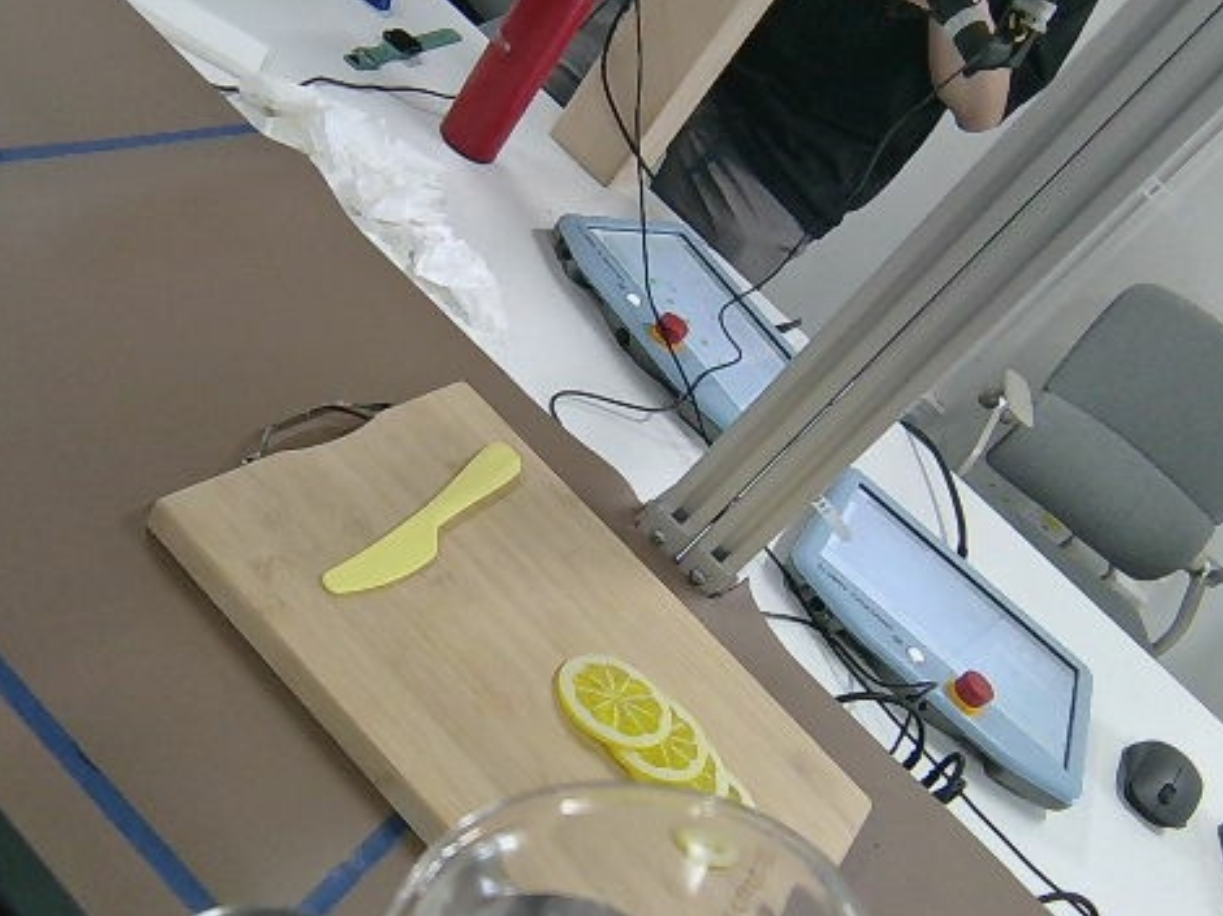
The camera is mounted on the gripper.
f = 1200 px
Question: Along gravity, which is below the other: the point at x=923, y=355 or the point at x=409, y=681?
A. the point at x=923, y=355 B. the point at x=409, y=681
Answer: B. the point at x=409, y=681

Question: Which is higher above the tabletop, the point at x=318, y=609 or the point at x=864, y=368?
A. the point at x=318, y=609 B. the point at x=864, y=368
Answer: B. the point at x=864, y=368

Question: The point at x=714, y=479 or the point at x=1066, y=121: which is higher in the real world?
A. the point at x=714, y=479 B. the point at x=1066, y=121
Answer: B. the point at x=1066, y=121

